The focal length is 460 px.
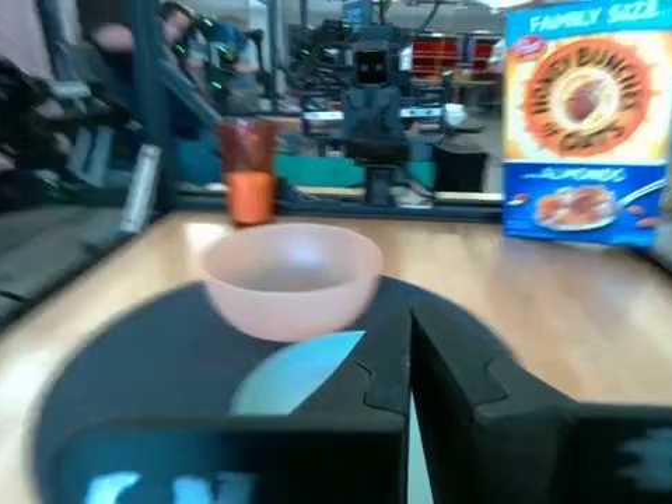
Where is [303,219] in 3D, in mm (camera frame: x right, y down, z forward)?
(-54, -54, 756)

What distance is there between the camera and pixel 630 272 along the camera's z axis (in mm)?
569

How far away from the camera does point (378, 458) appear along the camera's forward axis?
0.04 metres

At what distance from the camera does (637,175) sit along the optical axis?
57.4 cm

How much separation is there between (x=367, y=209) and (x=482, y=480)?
71.9 centimetres

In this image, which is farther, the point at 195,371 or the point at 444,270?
the point at 444,270

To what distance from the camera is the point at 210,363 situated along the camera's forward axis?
39.0 centimetres

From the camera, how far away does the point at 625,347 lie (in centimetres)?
41.3

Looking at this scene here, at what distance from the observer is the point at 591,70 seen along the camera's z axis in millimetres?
561

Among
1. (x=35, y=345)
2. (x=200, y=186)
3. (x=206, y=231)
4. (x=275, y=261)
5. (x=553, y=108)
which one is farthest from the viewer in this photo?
(x=200, y=186)

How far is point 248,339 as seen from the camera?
42.5 cm

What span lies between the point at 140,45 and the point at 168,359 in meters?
0.52

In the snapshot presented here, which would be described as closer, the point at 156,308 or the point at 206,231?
the point at 156,308

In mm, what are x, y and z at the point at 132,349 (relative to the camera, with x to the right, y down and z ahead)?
(-180, 86, 409)

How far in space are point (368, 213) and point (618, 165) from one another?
1.215 feet

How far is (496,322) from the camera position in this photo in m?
0.46

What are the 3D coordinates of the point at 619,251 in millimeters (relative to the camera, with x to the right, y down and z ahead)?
(409, -1, 636)

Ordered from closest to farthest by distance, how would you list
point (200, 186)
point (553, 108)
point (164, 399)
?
point (164, 399) → point (553, 108) → point (200, 186)

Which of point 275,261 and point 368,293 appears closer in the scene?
point 368,293

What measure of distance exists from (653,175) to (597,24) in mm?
203

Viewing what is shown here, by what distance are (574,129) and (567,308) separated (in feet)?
0.86

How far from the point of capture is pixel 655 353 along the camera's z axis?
0.41 metres

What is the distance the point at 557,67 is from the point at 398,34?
0.21 m
